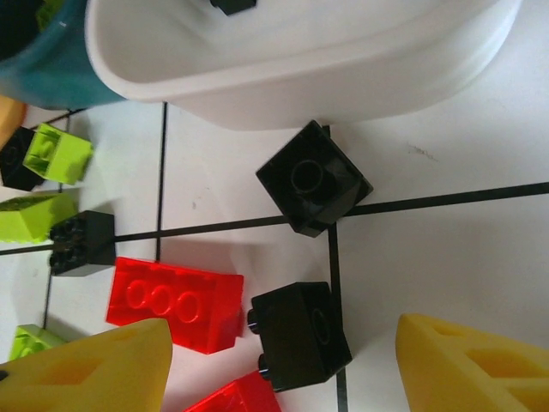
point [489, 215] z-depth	117 millimeters.
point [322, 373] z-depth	109 millimeters.
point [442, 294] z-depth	119 millimeters.
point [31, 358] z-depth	69 millimeters.
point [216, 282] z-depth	139 millimeters.
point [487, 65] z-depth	126 millimeters.
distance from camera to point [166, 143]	198 millimeters.
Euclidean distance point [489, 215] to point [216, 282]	105 millimeters.
